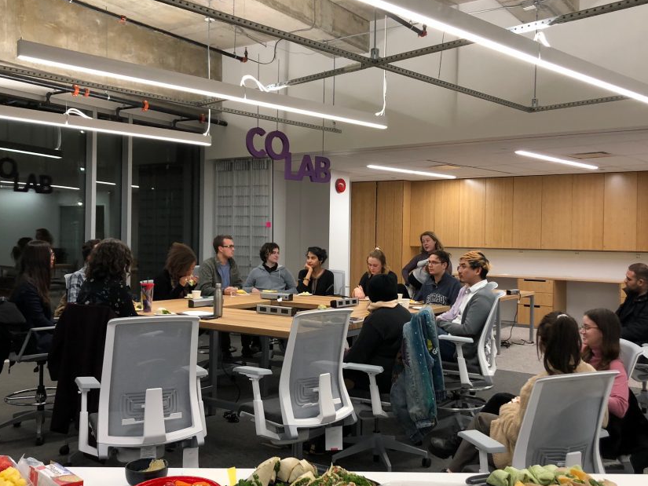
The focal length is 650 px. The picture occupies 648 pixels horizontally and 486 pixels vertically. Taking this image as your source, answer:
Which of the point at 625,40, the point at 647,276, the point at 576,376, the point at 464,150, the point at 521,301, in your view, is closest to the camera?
the point at 576,376

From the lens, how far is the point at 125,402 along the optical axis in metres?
3.24

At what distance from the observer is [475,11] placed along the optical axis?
310 inches

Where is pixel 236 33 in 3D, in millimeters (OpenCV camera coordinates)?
(-1190, -2845, 8878)

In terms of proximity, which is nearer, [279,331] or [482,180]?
[279,331]

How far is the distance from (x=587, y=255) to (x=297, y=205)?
5.48 metres

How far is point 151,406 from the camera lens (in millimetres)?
3223

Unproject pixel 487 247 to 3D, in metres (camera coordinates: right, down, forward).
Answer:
(3.15, 0.09, 12.38)

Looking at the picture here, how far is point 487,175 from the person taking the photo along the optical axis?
11778 mm

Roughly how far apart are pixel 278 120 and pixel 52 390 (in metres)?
4.30

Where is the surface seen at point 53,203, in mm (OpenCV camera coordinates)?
(-3448, -499, 8387)

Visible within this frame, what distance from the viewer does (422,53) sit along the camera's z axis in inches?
212

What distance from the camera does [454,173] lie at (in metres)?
11.6

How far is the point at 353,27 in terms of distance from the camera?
27.5 feet

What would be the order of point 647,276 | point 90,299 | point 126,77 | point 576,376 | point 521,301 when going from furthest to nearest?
1. point 521,301
2. point 647,276
3. point 126,77
4. point 90,299
5. point 576,376

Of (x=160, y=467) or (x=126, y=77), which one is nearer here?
(x=160, y=467)

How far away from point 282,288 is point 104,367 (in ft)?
14.4

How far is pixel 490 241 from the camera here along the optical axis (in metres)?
12.2

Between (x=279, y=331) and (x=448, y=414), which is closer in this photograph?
(x=279, y=331)

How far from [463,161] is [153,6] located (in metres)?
4.91

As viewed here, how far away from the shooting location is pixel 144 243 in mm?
9657

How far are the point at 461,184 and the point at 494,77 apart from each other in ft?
16.0

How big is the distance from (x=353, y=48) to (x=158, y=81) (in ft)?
14.0
